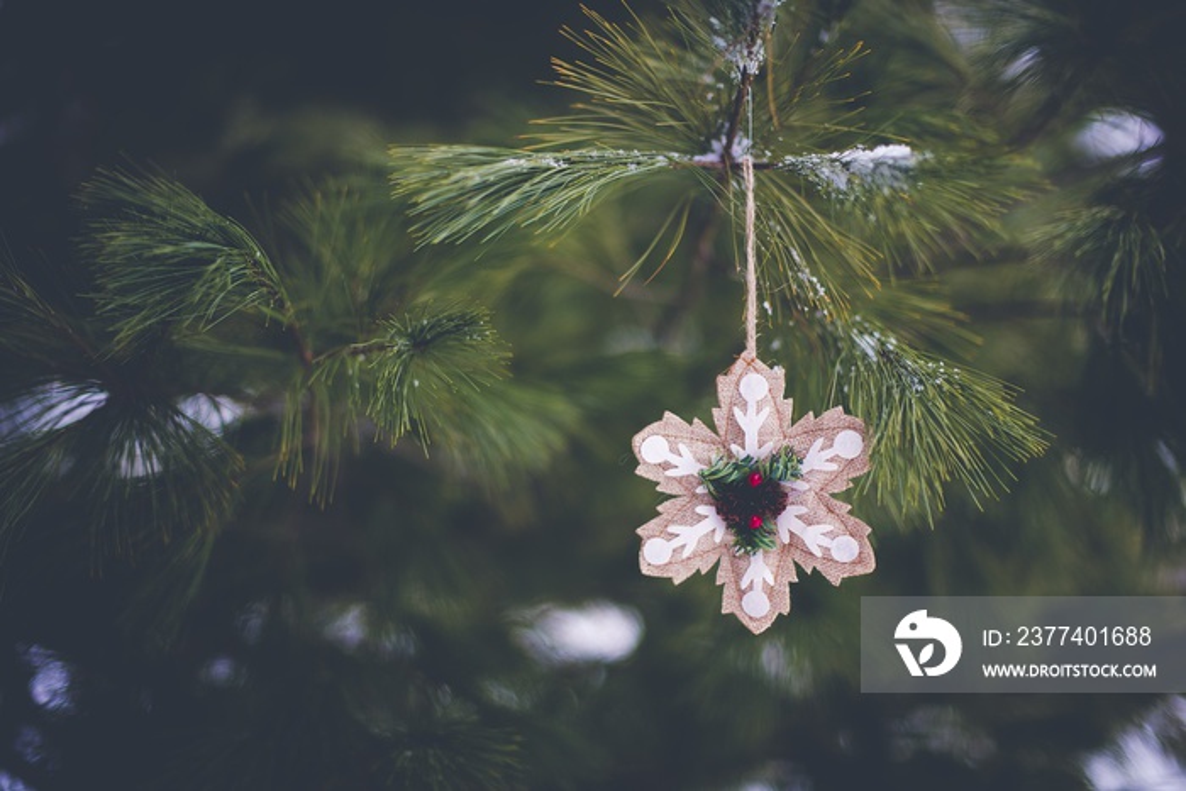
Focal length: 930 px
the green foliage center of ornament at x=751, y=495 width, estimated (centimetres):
4.0
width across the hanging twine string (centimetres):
0.4
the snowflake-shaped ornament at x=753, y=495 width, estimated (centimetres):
9.8
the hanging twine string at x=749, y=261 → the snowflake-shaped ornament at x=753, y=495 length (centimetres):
9.6
